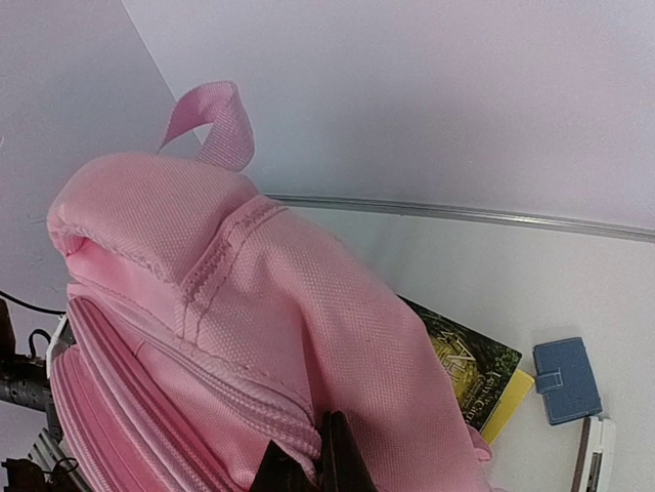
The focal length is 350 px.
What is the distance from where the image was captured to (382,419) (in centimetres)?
9.0

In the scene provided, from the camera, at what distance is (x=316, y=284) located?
0.291ft

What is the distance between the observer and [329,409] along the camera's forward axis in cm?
9.0

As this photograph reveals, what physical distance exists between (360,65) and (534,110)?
272mm

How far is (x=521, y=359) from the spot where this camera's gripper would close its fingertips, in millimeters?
374

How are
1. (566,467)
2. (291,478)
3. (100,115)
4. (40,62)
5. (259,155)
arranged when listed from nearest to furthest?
(291,478), (566,467), (40,62), (100,115), (259,155)

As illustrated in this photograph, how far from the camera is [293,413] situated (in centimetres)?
7.6

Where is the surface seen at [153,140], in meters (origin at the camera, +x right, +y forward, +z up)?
(-0.372, 0.703, 0.235)

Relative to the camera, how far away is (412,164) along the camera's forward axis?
0.600 metres

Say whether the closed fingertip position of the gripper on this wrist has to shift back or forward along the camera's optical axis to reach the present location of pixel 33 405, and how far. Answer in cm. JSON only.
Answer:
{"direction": "forward", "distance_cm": 16.2}

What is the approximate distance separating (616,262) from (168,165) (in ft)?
1.980

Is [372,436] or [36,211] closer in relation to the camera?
[372,436]

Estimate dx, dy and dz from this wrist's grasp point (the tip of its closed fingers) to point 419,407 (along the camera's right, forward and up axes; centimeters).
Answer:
(2.7, 0.0, 0.4)

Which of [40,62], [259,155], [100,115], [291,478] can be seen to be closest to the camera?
[291,478]

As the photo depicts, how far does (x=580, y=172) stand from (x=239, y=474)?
601mm

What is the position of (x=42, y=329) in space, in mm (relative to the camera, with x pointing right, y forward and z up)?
(-536, 523, -160)

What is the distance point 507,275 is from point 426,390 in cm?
46.3

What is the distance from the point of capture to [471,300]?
478 mm

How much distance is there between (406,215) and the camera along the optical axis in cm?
64.2

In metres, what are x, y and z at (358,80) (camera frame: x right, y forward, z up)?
(0.062, 0.517, 0.264)

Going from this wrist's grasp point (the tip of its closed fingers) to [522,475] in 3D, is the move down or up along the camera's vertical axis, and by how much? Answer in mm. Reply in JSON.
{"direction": "down", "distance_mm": 210}

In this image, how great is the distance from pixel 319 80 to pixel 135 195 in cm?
52.7

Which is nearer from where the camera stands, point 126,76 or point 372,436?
point 372,436

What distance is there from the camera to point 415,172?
613mm

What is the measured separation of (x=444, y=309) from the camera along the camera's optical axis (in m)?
0.485

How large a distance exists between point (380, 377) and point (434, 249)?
0.505 m

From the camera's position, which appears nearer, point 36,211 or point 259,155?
point 36,211
